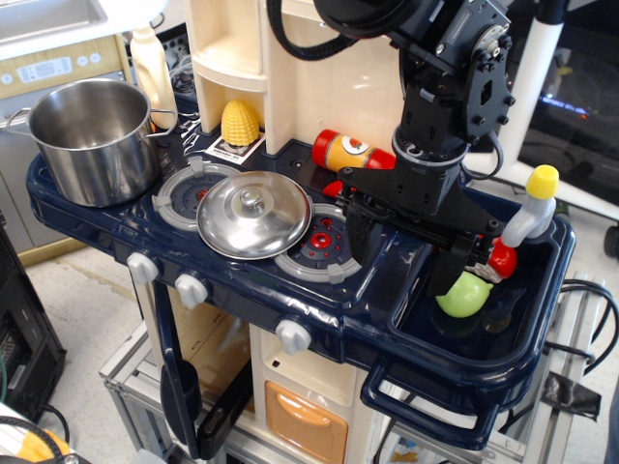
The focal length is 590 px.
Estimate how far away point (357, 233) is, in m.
0.375
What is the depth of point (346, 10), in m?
0.202
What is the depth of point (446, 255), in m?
0.348
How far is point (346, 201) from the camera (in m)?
0.374
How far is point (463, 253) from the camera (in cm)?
34.1
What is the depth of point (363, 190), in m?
0.367
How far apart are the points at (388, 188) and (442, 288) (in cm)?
7.4
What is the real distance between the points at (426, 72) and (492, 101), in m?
0.036
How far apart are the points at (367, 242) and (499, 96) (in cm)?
13.9
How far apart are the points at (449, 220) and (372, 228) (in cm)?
6.7
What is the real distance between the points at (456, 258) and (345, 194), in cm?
7.9
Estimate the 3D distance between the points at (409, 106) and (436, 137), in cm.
2.1
